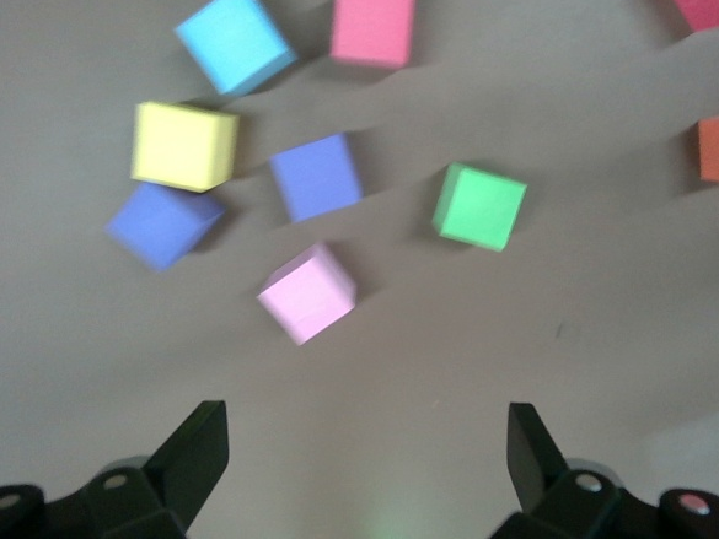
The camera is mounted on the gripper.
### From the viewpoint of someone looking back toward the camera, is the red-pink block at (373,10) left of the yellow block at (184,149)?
yes

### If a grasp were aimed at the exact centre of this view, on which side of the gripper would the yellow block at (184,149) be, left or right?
left

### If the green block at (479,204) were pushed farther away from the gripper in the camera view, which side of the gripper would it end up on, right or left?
right

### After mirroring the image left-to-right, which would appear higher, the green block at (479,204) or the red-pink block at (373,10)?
the red-pink block

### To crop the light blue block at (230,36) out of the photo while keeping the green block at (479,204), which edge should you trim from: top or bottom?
top

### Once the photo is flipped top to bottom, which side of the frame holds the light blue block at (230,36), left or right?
left

